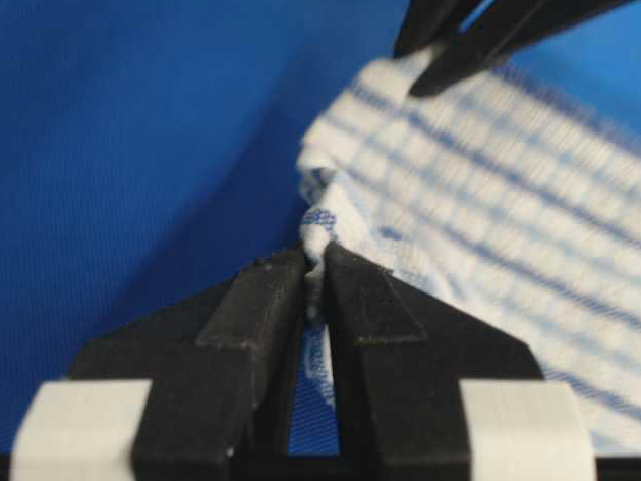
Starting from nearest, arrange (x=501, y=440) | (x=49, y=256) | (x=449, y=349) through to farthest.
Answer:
(x=501, y=440)
(x=449, y=349)
(x=49, y=256)

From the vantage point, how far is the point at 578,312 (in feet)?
0.671

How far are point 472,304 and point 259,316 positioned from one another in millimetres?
117

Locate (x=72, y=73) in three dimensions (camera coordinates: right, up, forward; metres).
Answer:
(-0.085, 0.057, 0.219)

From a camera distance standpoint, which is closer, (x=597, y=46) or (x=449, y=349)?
(x=449, y=349)

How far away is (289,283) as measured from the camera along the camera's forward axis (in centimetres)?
12.1

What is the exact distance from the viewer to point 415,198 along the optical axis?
21.0 centimetres

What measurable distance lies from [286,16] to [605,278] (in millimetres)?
141

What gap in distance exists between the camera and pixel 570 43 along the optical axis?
23.9cm

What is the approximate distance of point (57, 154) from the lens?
0.684 feet

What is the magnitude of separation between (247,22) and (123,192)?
0.077 m

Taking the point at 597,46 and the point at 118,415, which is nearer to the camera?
the point at 118,415

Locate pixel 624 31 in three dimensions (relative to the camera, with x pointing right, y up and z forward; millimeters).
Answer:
(114, 78, 242)

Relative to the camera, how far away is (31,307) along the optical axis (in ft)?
0.633

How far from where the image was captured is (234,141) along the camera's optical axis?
215mm

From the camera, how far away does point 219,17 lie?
23.1cm

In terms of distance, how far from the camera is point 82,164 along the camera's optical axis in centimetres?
20.8

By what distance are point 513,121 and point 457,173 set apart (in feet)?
0.090

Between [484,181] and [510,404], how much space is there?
0.495 feet

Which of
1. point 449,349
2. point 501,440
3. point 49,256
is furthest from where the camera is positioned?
point 49,256

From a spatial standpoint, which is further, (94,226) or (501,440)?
(94,226)

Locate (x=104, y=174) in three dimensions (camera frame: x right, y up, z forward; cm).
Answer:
(-7.0, 2.1, 20.8)

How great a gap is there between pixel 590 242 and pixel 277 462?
0.538 ft
